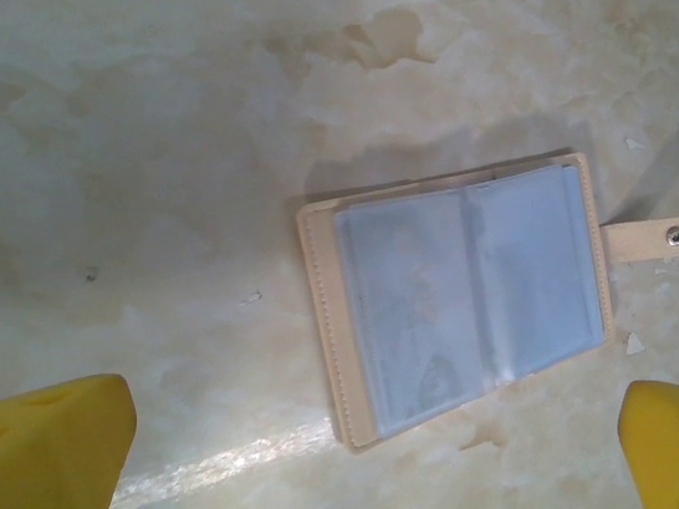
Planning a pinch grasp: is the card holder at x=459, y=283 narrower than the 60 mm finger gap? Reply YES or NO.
NO.
